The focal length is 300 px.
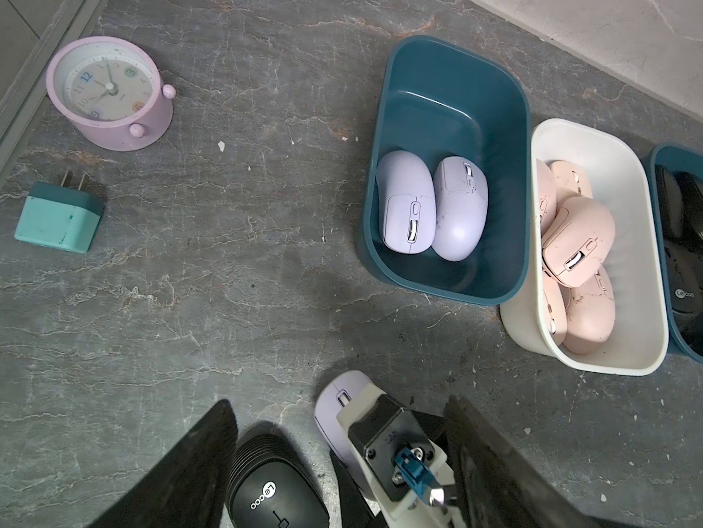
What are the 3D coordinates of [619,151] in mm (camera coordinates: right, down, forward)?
(317, -125, 354)

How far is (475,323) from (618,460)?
0.221 metres

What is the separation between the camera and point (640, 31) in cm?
44.2

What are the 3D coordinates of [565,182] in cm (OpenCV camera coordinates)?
(26.1, -9.4, 36.5)

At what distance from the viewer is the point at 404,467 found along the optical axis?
0.477 ft

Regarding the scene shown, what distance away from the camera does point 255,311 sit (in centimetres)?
27.6

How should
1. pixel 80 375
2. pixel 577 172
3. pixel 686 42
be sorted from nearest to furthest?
1. pixel 80 375
2. pixel 577 172
3. pixel 686 42

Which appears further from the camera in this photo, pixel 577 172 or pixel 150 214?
pixel 577 172

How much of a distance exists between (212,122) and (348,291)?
21.4 cm

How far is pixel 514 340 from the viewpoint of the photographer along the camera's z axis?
0.332 m

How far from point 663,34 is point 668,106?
11.1 centimetres

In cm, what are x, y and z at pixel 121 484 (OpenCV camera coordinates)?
(-18.0, 16.1, 23.1)

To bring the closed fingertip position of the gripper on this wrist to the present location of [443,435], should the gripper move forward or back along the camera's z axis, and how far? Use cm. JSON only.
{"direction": "forward", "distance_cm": 12.7}

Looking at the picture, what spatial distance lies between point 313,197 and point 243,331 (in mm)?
142

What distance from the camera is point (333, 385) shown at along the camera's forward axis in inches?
10.48

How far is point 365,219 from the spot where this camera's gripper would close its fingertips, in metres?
0.170

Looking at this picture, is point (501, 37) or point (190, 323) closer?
point (190, 323)

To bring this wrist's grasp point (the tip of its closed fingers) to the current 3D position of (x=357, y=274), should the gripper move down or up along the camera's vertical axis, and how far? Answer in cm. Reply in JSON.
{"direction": "up", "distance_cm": 3.7}

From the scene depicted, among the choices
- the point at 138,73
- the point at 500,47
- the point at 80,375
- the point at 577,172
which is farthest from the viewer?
the point at 500,47

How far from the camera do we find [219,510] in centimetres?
8.5

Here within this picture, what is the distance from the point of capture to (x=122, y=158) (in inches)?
10.53

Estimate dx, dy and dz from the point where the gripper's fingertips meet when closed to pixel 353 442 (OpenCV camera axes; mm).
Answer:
(4, 40, 60)

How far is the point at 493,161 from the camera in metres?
0.349

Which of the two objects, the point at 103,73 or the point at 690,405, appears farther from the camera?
the point at 690,405

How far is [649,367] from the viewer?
29.8 cm

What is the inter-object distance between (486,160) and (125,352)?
0.415 meters
